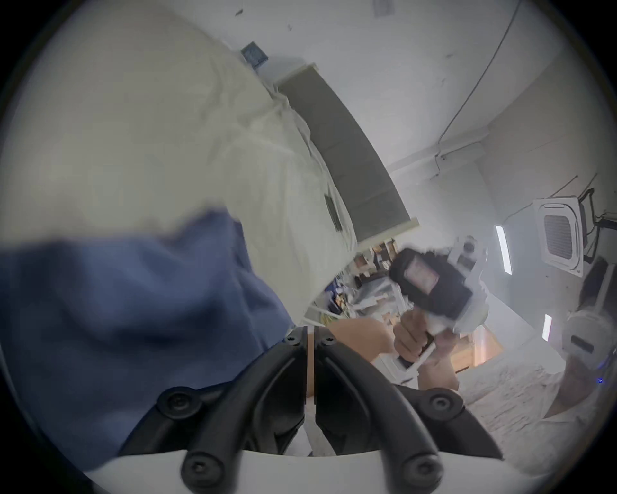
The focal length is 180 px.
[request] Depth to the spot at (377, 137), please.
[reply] 2293mm
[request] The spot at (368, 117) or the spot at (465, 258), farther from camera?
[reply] the spot at (368, 117)
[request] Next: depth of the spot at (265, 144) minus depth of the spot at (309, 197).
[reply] -166mm
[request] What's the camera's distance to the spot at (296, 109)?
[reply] 836mm
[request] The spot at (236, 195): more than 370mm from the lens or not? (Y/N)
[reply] N
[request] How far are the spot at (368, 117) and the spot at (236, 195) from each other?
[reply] 2218mm
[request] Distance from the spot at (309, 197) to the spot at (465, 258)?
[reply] 478mm
